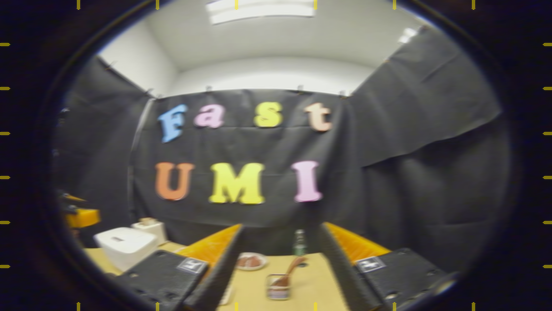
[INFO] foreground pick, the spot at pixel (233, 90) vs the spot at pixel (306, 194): The spot at pixel (306, 194).
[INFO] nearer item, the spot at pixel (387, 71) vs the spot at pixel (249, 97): The spot at pixel (387, 71).
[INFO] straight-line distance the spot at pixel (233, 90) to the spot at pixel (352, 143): 115.7 cm.
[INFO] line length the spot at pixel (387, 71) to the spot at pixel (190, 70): 283.9 cm.
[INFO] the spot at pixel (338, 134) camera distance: 111.6 cm.
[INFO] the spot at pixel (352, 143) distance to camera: 108.9 cm.
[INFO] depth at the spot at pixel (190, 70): 201.1 cm.
